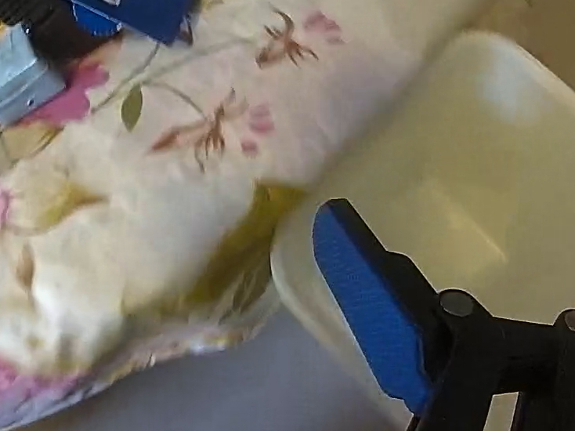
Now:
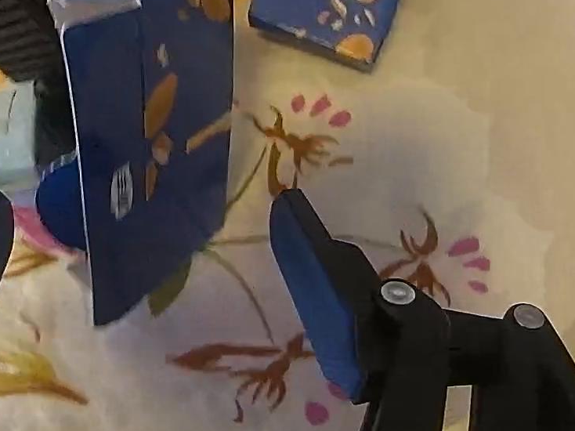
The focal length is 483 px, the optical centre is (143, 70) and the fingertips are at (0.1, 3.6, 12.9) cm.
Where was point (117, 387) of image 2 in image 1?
[124, 181]
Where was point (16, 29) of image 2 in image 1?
out of view
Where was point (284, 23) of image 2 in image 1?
out of view
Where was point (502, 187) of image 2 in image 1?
out of view
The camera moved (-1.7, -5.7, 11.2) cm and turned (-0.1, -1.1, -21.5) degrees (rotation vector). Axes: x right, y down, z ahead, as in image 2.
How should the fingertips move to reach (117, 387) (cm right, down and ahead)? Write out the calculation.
Same point in image 1: (124, 181)
Lens distortion: too large to triangulate
Depth ≈ 13.8 cm
Right of the camera ≈ -0.9 cm
Down from the camera ≈ 10.8 cm
Offset = (right, down, depth) − fingertips = (-0.9, 10.8, 13.8) − (0.1, 3.6, 12.9) = (-1.0, 7.2, 0.9) cm
Would closing now pinch that exact spot? no
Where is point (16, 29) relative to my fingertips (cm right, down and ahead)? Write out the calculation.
Same point in image 1: out of view, so can't triangulate
Depth ≈ 12.6 cm
Right of the camera = (x − centre x) × depth ÷ focal length = (16 − 143) × 12.6 ÷ 483 = -3.3 cm
Down from the camera = (y − centre y) × depth ÷ focal length = (29 − 70) × 12.6 ÷ 483 = -1.1 cm
Offset = (right, down, depth) − fingertips = (-3.3, -1.1, 12.6) − (0.1, 3.6, 12.9) = (-3.4, -4.7, -0.3) cm
Would closing now pinch that exact spot? no
